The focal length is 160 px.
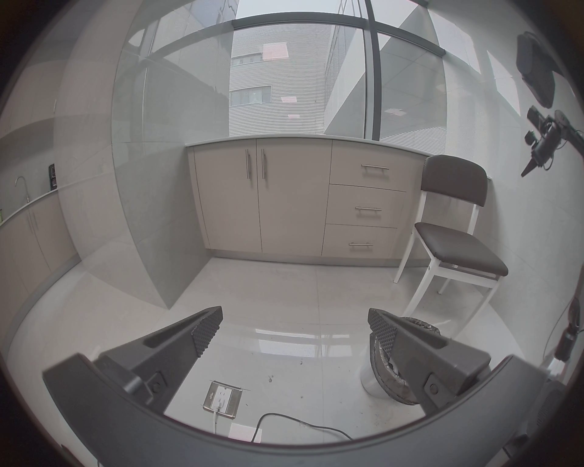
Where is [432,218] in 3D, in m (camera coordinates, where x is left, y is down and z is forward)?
(-0.897, -0.099, 0.786)

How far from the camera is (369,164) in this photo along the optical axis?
706 millimetres

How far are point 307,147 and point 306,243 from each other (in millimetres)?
533

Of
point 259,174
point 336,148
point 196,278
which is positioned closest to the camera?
point 336,148

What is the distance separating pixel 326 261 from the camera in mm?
1055

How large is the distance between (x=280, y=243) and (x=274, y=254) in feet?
0.455

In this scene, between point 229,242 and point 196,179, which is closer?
point 196,179

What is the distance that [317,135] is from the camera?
2.185 feet

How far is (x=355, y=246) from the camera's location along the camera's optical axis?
0.926 m

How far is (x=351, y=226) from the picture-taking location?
0.871 metres

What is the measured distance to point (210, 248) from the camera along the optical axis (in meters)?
1.018

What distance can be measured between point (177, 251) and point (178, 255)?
0.023m

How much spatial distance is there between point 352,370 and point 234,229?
931 millimetres

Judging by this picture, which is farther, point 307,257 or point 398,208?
point 307,257

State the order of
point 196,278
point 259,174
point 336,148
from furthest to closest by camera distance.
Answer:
point 196,278, point 259,174, point 336,148

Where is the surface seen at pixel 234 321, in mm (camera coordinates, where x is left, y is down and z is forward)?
(269, 414, 658)

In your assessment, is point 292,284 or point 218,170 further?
point 292,284

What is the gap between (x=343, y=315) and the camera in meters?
0.704

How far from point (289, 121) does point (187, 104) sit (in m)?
0.763

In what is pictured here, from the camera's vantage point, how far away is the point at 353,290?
85.3 cm

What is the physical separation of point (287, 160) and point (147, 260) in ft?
2.653

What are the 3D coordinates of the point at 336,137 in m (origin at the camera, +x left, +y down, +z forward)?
(-0.215, -0.459, 0.662)

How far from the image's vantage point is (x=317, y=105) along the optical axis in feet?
3.343
